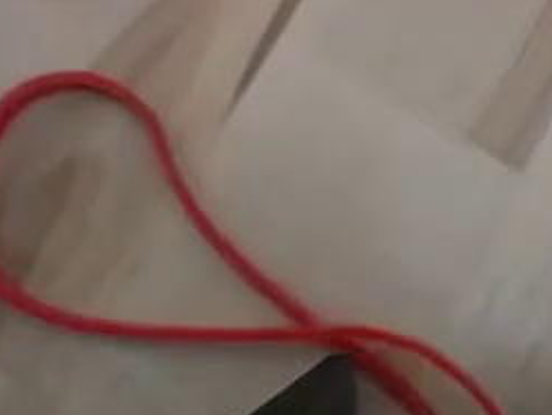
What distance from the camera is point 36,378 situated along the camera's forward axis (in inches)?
4.25

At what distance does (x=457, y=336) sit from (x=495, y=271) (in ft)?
0.038

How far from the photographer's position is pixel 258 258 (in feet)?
0.358

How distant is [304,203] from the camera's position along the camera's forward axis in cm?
11.0

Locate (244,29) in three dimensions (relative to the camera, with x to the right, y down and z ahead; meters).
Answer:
(-0.004, -0.027, 0.114)

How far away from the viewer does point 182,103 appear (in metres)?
0.113

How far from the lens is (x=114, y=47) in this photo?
11.4 centimetres

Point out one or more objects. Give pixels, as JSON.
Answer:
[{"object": "red rubber band", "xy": [114, 278]}]

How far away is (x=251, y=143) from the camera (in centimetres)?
11.1

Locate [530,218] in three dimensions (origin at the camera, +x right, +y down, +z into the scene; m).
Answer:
(0.040, 0.002, 0.108)

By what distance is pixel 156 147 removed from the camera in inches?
4.40

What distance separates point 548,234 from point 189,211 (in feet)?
0.181

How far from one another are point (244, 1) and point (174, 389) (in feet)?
0.194

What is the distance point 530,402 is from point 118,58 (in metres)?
0.081

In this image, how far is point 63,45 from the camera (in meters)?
0.114
